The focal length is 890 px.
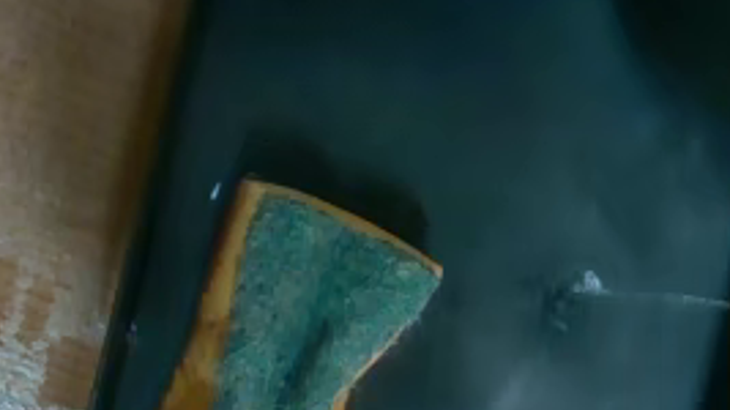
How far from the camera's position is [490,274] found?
0.837 feet

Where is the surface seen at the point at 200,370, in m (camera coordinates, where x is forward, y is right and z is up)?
(0.208, -0.040, -0.040)

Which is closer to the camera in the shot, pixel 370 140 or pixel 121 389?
pixel 121 389

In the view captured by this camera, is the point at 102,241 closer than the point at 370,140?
Yes

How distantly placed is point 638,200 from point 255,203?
12.1 centimetres

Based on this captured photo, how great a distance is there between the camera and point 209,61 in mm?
231

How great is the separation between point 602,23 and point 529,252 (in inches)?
2.71

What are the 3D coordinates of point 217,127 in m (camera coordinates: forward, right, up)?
(0.231, -0.039, 0.020)

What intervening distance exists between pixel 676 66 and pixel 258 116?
12.5 cm

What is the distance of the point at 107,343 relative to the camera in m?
0.22

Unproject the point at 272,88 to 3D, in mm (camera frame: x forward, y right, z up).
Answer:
(236, -25, 30)

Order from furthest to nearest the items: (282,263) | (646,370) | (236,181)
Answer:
(646,370) → (236,181) → (282,263)

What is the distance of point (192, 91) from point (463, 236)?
84mm

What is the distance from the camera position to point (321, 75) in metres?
0.24

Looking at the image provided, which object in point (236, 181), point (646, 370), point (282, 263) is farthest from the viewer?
point (646, 370)

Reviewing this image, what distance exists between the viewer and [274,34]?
23.7cm

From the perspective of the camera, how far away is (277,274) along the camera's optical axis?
0.21m

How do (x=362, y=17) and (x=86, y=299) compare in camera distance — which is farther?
(x=362, y=17)

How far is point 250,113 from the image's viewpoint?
23.4 centimetres

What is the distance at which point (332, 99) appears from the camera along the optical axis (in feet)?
0.79

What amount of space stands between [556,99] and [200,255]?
0.361ft

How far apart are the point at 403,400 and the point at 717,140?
4.81 inches

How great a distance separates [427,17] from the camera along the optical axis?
9.88 inches
